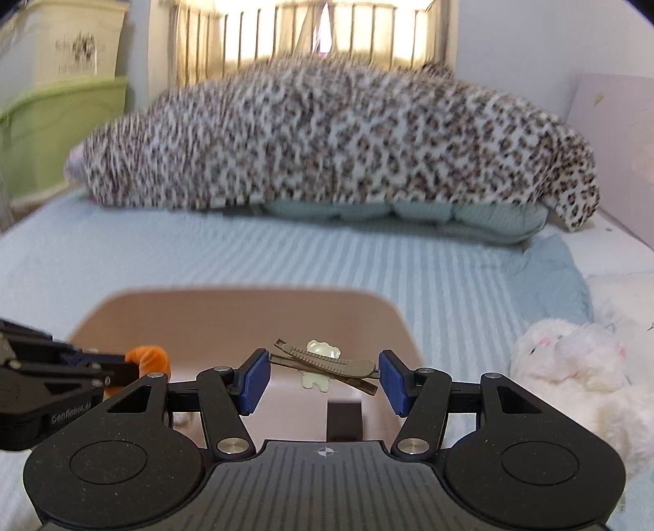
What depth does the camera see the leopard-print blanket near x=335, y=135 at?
From the viewpoint of this photo, the leopard-print blanket near x=335, y=135 is 53.9 centimetres away.
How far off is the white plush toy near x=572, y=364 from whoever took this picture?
The white plush toy near x=572, y=364 has a depth from the camera of 20.9 centimetres.
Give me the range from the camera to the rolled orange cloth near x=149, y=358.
The rolled orange cloth near x=149, y=358 is at a depth of 18.2 centimetres.
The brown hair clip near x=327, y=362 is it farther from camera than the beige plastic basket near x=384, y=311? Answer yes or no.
No.
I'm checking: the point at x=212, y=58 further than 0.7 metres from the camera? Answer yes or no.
Yes.
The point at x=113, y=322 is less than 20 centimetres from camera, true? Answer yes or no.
No.
